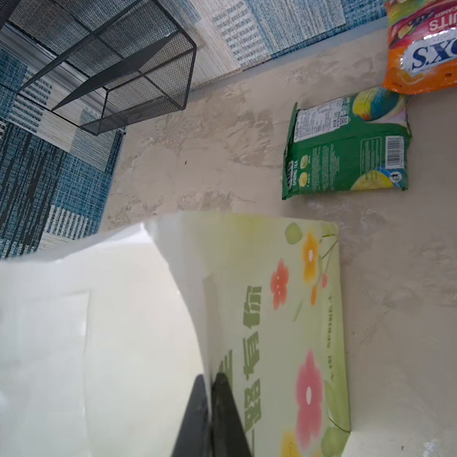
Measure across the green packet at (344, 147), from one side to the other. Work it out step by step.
Physical size: about 12.0 cm
Edges: (341, 98), (348, 190)
Apparent size = sqrt((348 - 341)^2 + (190 - 98)^2) = 92 px
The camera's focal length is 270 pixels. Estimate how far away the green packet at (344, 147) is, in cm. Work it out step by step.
Depth = focal length * physical size / apparent size = 270 * 12.0 / 92 = 35.2 cm
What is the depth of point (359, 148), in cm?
32.6
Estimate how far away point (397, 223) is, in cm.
30.9
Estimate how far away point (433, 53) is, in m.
0.308
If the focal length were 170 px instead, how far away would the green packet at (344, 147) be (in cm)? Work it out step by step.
Depth = focal length * physical size / apparent size = 170 * 12.0 / 92 = 22.2 cm
